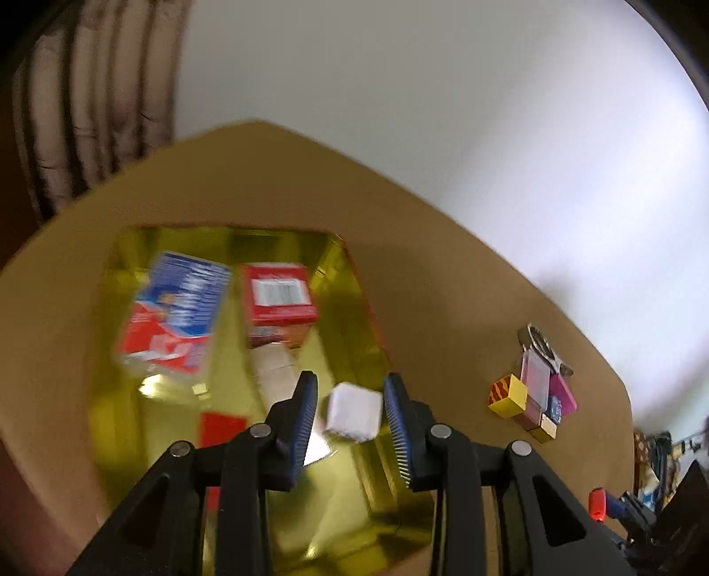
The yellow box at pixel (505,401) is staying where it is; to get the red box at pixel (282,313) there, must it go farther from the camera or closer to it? Farther.
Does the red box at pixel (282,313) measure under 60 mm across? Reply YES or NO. YES.
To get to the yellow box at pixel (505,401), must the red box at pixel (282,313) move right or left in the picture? Right.
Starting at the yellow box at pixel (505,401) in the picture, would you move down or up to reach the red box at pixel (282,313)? Up.
